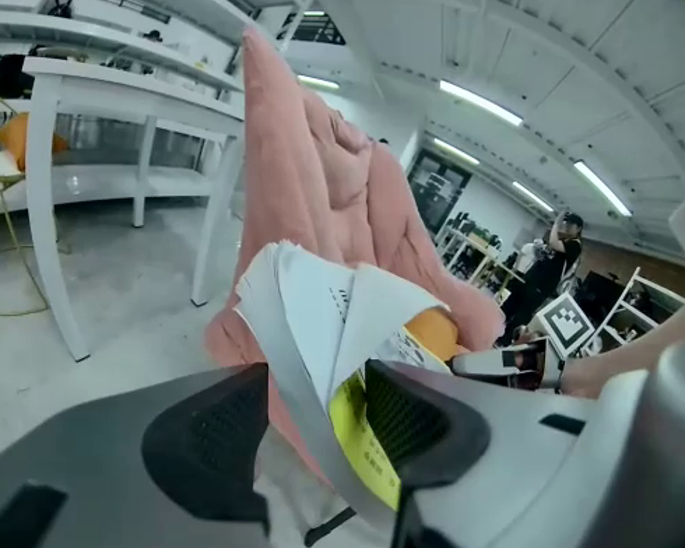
measured depth of pixel (x=181, y=193) = 1.173 metres
3D dist pixel (x=195, y=308) to pixel (x=136, y=325) = 0.240 metres
lens-to-pixel (x=136, y=325) distance = 0.532 metres
depth to pixel (x=284, y=98) = 0.178 metres
line length pixel (x=260, y=199) to pixel (x=225, y=252) = 1.156 metres
pixel (x=260, y=199) z distance from camera = 0.179 metres
